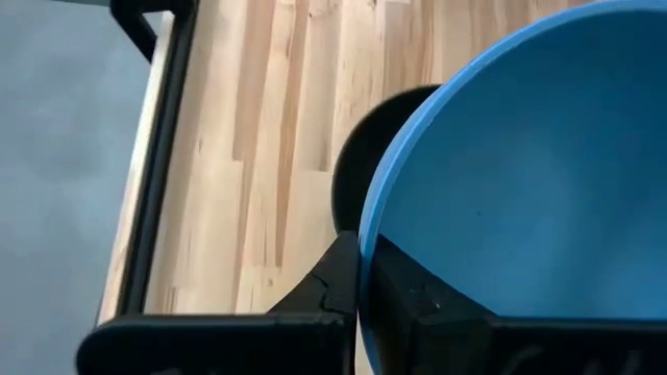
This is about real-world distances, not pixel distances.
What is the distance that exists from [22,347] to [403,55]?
1.526 metres

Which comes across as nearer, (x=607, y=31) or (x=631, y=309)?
(x=607, y=31)

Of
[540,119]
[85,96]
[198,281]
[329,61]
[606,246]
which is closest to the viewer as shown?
[540,119]

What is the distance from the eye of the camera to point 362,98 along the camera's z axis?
0.425m

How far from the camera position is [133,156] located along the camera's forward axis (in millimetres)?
395

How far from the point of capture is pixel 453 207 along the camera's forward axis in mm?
125

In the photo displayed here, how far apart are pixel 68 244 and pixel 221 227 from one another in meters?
1.203

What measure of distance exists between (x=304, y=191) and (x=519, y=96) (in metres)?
0.302

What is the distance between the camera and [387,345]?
2.95 inches

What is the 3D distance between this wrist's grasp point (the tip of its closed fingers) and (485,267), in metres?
0.058

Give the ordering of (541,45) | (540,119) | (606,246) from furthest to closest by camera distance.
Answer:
1. (606,246)
2. (540,119)
3. (541,45)

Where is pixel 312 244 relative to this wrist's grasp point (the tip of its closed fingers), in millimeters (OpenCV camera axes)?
(-37, 42, 273)

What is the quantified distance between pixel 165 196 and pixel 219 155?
77 mm

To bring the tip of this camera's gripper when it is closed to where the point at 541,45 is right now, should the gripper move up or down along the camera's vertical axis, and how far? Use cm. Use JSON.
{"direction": "up", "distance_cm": 6.3}

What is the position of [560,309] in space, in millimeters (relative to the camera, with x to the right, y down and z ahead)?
(96, 51, 142)

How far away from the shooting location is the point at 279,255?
14.89 inches

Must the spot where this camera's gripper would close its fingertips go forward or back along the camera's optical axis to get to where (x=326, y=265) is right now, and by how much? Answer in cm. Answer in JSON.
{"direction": "back", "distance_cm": 2.9}

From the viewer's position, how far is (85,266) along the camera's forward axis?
1.205 meters

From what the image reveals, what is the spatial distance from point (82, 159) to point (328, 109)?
51.45 inches

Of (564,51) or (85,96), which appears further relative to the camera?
(85,96)

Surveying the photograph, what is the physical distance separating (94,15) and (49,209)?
85.7 centimetres

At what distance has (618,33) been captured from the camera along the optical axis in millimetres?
102

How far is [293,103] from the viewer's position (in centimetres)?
41.9

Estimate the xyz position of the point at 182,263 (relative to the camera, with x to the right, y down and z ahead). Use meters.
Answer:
(-0.169, 0.080, 0.372)

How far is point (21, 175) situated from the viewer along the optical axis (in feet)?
4.166

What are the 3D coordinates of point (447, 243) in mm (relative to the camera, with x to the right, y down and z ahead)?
(42, 20, 127)

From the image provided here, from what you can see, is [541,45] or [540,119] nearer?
[541,45]
